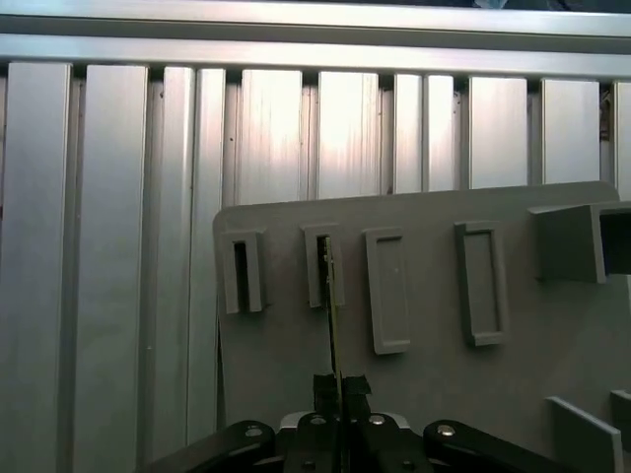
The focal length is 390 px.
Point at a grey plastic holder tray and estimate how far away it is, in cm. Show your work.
Position in the image: (483, 300)
Edge pixels: (422, 194), (422, 427)
Apparent span = 427 - 194 = 233 px
True span: about 11.5 cm
Distance = focal length * true span / apparent span = 390 * 11.5 / 233 = 19.2 cm
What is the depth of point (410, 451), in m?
0.098
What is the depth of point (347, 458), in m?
0.123
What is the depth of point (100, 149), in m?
0.199
